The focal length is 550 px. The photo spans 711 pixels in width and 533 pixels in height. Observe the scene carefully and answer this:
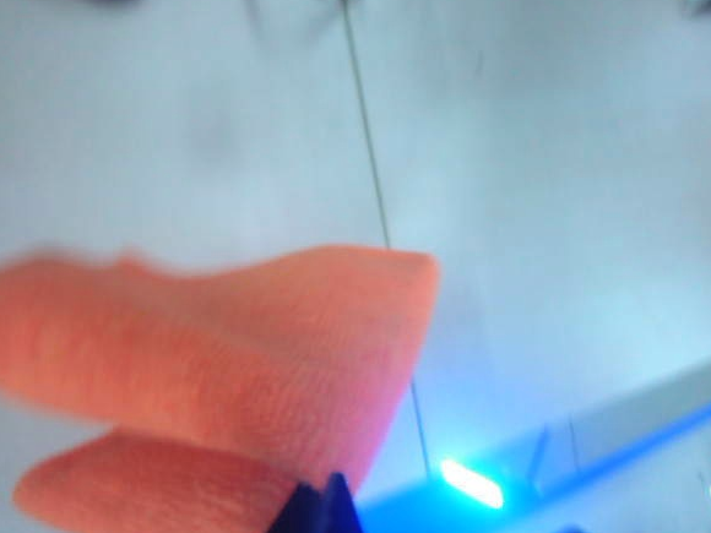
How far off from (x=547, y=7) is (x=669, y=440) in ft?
1.29

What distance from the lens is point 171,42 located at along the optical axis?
32.8cm

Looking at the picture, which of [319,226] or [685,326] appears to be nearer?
[319,226]

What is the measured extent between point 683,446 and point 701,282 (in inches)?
6.04

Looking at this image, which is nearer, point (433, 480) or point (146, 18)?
point (146, 18)

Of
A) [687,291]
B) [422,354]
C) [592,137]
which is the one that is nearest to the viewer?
[422,354]

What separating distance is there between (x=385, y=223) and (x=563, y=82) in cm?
19.2

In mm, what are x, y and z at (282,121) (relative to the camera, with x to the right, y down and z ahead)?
(-46, -92, 354)

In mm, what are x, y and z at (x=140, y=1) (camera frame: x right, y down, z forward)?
(-122, -151, 321)

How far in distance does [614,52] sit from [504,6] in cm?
11.3

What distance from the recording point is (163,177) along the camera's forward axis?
33.0 centimetres

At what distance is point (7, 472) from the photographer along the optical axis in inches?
12.12

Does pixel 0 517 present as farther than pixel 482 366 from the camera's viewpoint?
No

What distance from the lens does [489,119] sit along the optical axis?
411 mm

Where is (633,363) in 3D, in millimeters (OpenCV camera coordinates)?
(242, 85, 480)

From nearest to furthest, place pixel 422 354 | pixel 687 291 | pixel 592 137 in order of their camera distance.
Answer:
pixel 422 354, pixel 592 137, pixel 687 291

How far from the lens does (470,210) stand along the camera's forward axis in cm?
40.9

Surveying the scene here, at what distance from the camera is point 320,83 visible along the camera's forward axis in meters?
0.36

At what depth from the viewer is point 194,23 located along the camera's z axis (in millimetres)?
332

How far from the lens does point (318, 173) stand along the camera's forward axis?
14.33 inches

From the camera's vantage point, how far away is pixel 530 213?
43.0 centimetres

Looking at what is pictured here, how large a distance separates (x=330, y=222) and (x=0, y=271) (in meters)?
0.18

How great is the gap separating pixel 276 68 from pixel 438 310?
0.20 m
